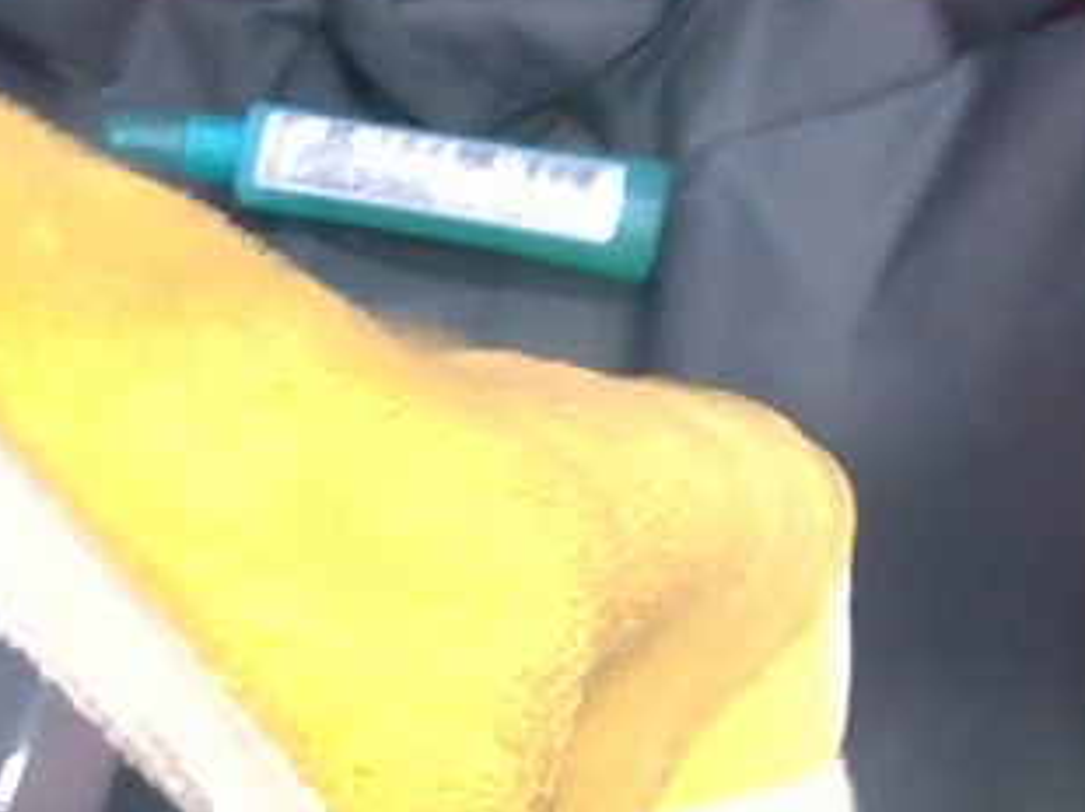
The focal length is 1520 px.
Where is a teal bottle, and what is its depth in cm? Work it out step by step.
Pixel: (565, 208)
Edges: (107, 144), (661, 223)
Span in pixels = sqrt((661 - 107)**2 + (223 - 144)**2) = 560 px
True span ~ 17.5 cm
Depth = focal length * true span / span in pixels = 1520 * 17.5 / 560 = 47.5 cm
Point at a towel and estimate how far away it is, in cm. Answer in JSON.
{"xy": [421, 589], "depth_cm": 10.2}
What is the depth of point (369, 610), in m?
0.099
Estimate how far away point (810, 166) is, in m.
0.449
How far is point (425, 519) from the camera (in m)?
0.106
